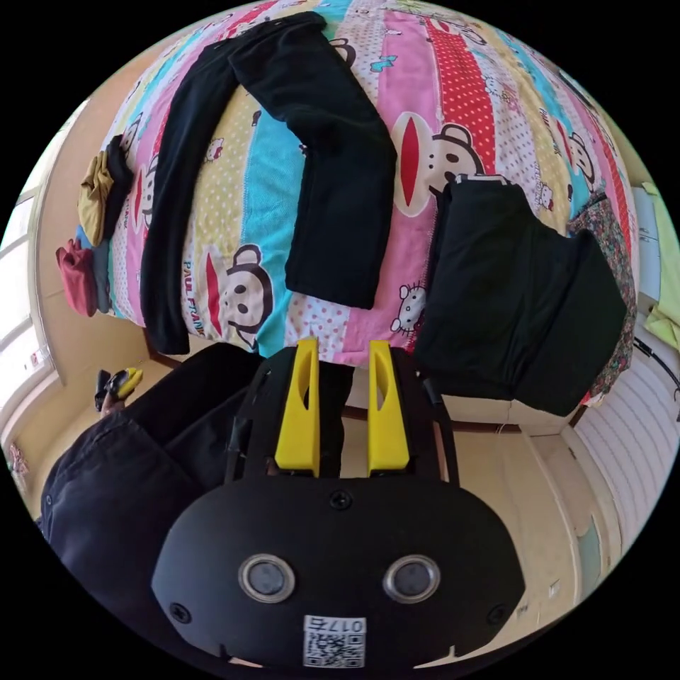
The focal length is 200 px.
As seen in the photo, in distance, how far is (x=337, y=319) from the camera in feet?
0.971

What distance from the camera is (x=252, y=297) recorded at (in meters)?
0.304

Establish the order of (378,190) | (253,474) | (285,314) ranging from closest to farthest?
(253,474) < (378,190) < (285,314)

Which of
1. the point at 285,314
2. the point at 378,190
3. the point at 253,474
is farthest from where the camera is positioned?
the point at 285,314

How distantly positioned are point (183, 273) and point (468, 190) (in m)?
0.476

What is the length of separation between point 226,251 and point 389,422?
0.352 meters

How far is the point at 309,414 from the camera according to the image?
0.074m

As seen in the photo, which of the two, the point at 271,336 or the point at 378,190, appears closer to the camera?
the point at 378,190

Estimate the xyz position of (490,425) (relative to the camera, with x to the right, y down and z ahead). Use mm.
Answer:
(1161, 599, 1233)

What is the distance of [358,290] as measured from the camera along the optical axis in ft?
0.886

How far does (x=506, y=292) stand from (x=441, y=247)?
11.1cm

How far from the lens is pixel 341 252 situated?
0.845 feet

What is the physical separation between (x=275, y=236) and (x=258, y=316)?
132mm

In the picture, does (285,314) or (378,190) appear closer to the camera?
(378,190)

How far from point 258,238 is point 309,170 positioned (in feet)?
0.429

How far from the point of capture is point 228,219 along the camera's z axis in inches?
10.10

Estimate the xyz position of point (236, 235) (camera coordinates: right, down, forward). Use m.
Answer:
(-0.172, -0.185, 0.268)

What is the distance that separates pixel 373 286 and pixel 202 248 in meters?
0.307

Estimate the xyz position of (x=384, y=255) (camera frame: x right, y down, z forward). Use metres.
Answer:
(0.059, -0.132, 0.260)

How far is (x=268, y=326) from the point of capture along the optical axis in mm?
315

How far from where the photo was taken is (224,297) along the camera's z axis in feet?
1.004

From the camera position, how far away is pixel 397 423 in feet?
0.234

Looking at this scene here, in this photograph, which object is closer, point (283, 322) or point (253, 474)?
point (253, 474)
